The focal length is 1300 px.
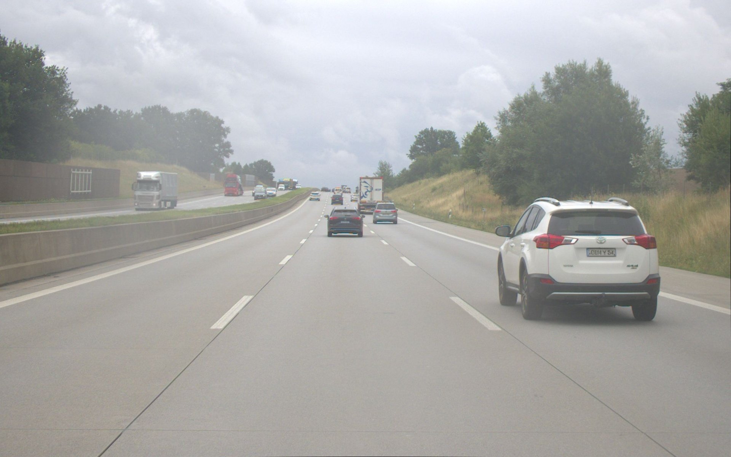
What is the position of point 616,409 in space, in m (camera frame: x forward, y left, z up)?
(10.11, -1.97, -1.43)

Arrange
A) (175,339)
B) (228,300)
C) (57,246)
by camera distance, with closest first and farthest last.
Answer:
(175,339), (228,300), (57,246)

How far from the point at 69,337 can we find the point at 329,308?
209 inches

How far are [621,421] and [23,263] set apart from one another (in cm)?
1870

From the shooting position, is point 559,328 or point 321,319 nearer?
point 559,328

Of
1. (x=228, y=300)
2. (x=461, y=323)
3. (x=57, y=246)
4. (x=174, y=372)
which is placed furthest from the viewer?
(x=57, y=246)

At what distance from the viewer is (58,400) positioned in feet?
33.8

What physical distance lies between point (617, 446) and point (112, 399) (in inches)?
161

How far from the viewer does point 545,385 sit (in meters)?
11.4

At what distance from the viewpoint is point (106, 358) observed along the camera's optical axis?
13146mm

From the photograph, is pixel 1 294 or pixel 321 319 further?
pixel 1 294

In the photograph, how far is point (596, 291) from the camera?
1565 cm

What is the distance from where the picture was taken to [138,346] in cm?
1417

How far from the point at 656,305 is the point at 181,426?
807 centimetres

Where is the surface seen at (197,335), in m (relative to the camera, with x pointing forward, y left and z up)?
(15.46, 1.96, -1.31)

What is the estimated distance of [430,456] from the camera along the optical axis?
808cm

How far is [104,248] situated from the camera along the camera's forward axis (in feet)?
113

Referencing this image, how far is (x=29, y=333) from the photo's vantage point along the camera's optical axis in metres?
15.5

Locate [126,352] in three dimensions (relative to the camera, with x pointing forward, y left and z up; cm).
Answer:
(1356, 246, -133)

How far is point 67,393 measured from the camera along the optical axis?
35.0 feet

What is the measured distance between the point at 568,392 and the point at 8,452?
194 inches

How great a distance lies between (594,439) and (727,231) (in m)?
43.3
